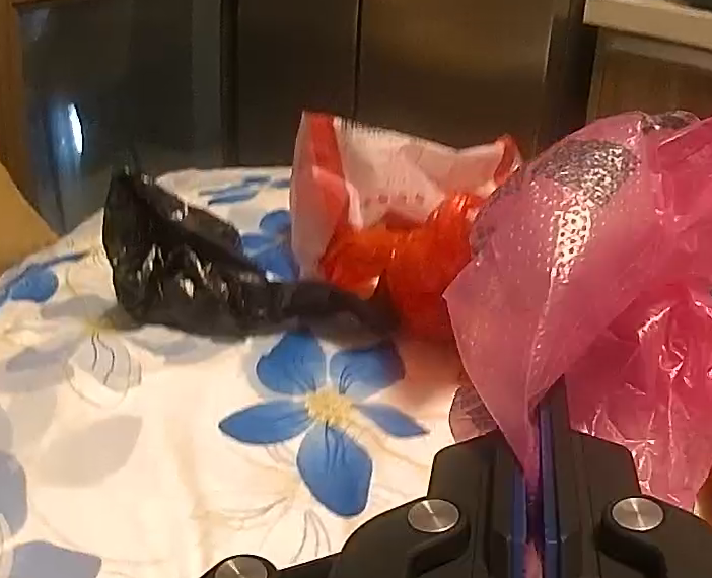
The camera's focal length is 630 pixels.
Q: So how much further back is pixel [82, 240] than the black bag located at [203, 268], then in cm? Answer in a sentence.
A: Seen from the camera, pixel [82, 240] lies further off than the black bag located at [203, 268] by about 12.5 cm.
Q: Please report the distance between the lens and pixel [317, 518]. Use cm. Answer in a sentence.
A: As far as I can tell, pixel [317, 518] is 22.2 cm from the camera.
Q: Can you tell how far pixel [388, 355] is from the camera in cm? Answer in a sentence.
A: The depth of pixel [388, 355] is 31.6 cm.
Q: Guess how far the red-and-white bag located at [385, 187] is from the lens. Use cm. Answer in a sentence.
A: The camera depth at the red-and-white bag located at [385, 187] is 36.4 cm.
Q: how far is the flowered tablecloth located at [61, 471] from the black bag located at [203, 268] in real life
Use cm. Answer in a sentence.
A: Going straight from the black bag located at [203, 268] to the flowered tablecloth located at [61, 471] covers 12.7 cm.
